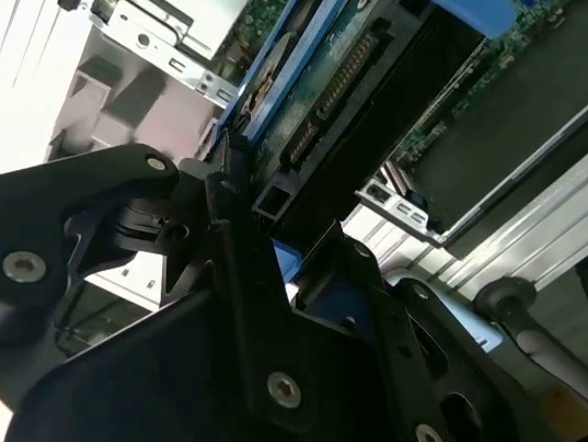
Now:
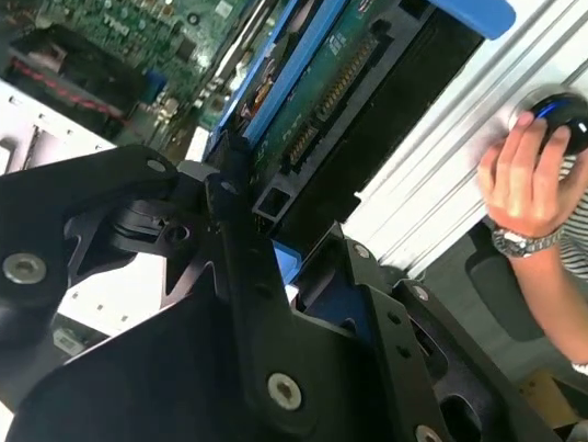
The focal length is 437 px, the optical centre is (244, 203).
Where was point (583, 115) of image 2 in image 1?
out of view
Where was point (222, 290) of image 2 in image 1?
on the gripper
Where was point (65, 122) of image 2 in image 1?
hidden
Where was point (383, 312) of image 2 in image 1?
on the gripper
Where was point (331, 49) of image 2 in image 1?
moved
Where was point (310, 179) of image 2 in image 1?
moved
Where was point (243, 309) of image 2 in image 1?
on the gripper
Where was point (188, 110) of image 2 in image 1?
hidden
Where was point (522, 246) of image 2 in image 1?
out of view
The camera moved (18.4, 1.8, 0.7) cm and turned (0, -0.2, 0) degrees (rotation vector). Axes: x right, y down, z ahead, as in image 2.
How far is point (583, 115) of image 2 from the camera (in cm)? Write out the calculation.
Same point in image 1: out of view, so can't triangulate
Depth by eye ≈ 41.9 cm
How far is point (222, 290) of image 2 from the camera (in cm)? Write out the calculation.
Same point in image 1: it moves with the camera, so can't triangulate
Depth by eye ≈ 8.0 cm
